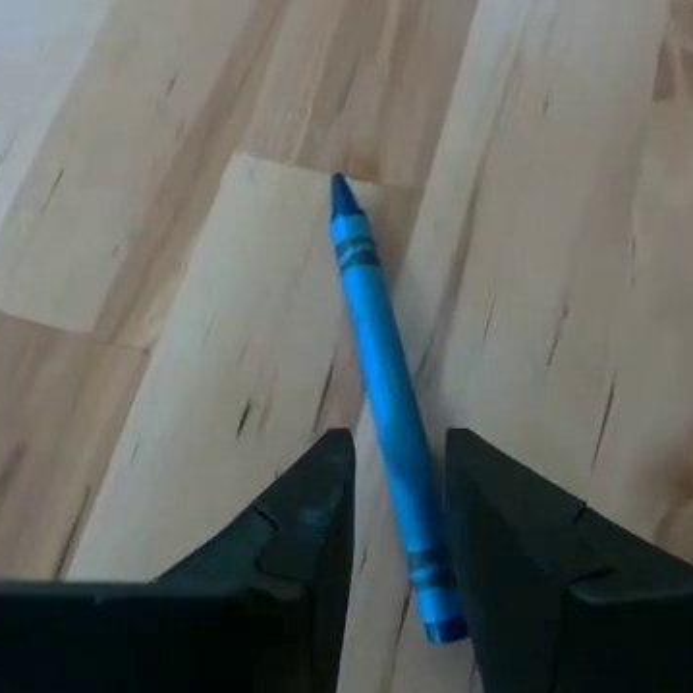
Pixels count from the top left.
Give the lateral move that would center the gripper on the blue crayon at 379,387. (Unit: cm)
0.4 left
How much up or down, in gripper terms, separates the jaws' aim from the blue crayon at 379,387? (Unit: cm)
0.9 up
